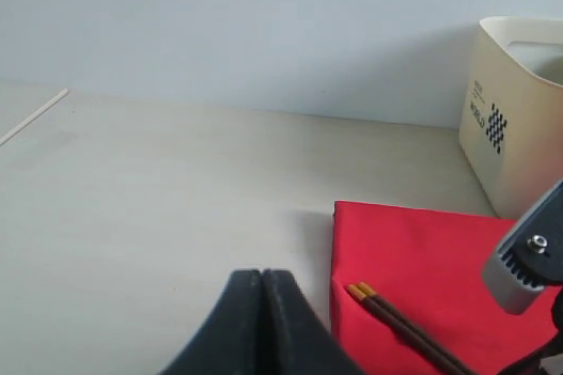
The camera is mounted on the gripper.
Which half of the photo should I crop off to keep the chopsticks at (412,336), left or right?
1: left
2: right
Answer:
1
Is a leftward sweep from the image centre the one that risks meeting the cream bin at (530,138)?
1: no
2: yes
Answer:
1
If you had to point to where the cream bin at (530,138) is, would you point right or left of centre?
1: right
2: left
Answer:
1
If this image were displayed normally, would the part of the cloth at (422,254) show up on the right or left half?
1: right
2: left
Answer:
1
